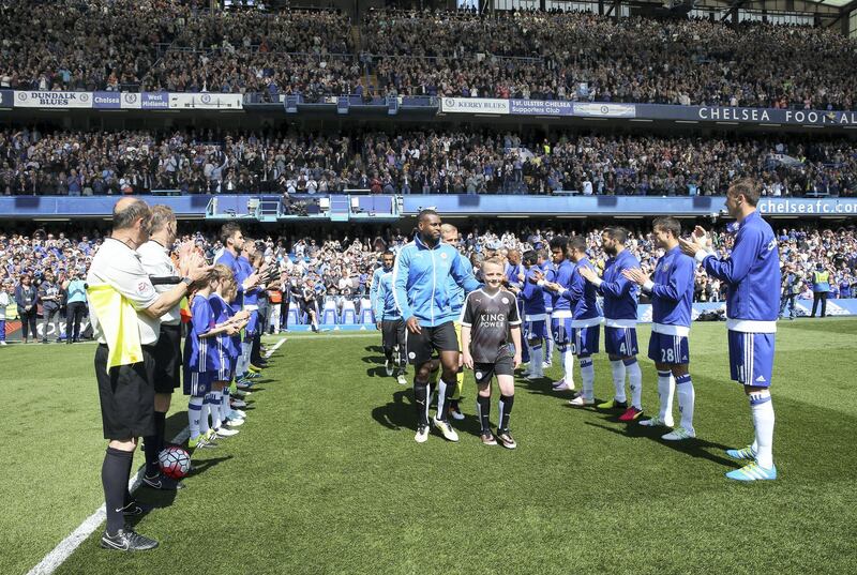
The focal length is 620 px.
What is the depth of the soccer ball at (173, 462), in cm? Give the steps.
Edges: (175, 445), (175, 479)
Actual size ≈ 29.8 cm
Size in pixels = 479 - 445 = 34 px
Depth = focal length · actual size / size in pixels = 620 · 29.8 / 34 = 543.4 cm
